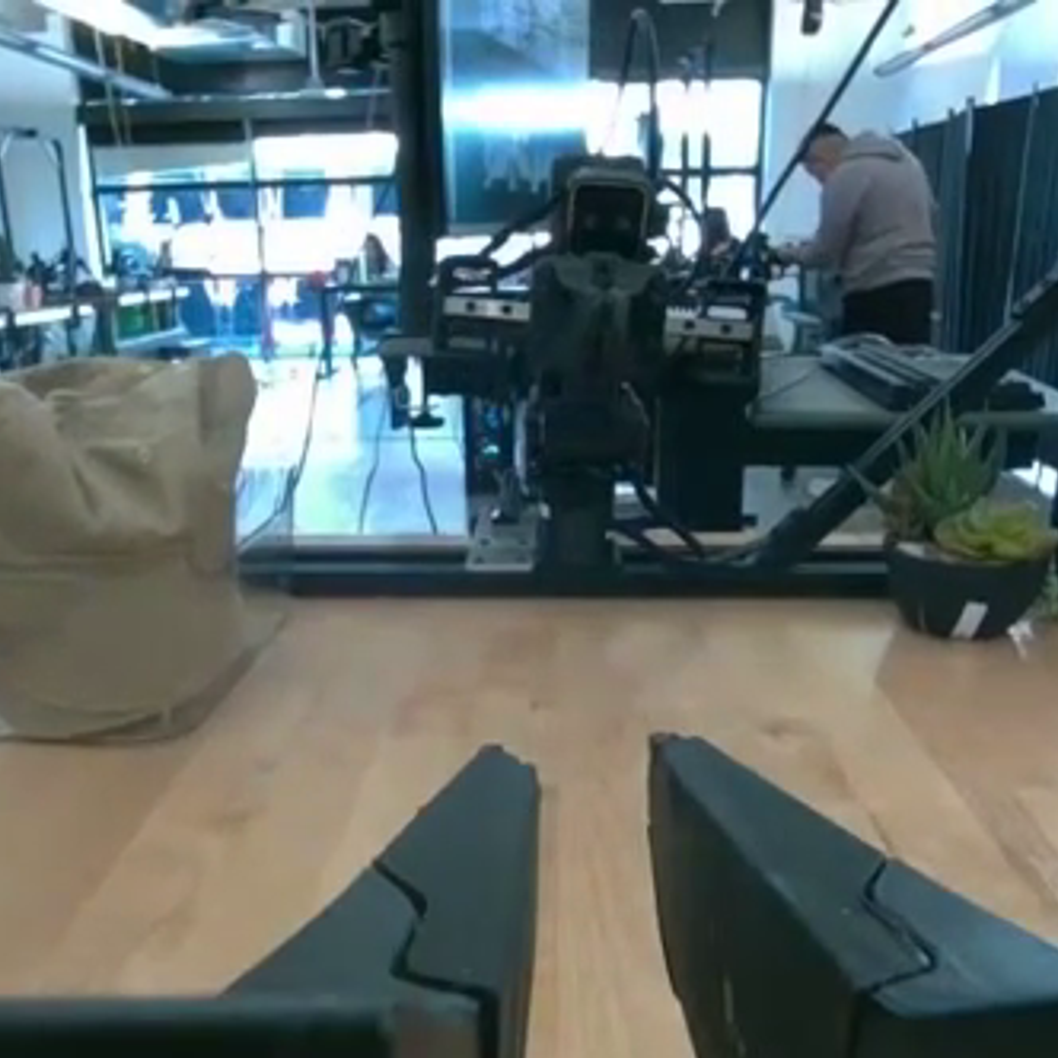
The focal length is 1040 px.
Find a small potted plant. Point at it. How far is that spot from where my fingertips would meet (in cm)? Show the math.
Where the fingertips would meet: pixel (582, 765), depth ≈ 11.0 cm
Small potted plant: pixel (970, 540), depth ≈ 65.6 cm
Forward = object depth - fingertip depth = 65.6 - 11.0 = 54.6 cm
Right of the fingertips ≈ 29.9 cm
Down from the fingertips ≈ -4.8 cm
Distance = √(forward² + right² + down²) = √(54.6² + 29.9² + (-4.8)²) = 62.4 cm
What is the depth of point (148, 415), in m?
0.545
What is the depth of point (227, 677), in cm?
63.5
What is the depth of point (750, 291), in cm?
58.0
